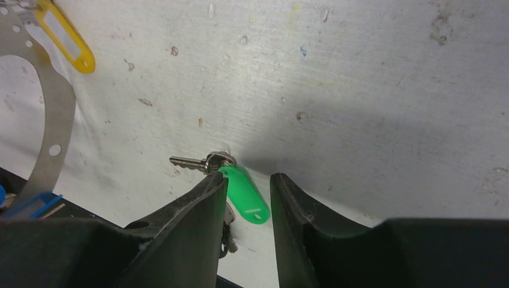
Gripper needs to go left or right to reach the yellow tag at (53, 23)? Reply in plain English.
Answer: The yellow tag at (53, 23) lies to the gripper's left.
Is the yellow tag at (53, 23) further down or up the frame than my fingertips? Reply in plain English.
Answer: The yellow tag at (53, 23) is further up in the frame.
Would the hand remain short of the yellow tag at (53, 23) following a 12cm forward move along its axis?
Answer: No
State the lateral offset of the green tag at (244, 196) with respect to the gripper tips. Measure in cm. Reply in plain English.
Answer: The TCP must translate sideways to align with the green tag at (244, 196), by 0.2cm left.
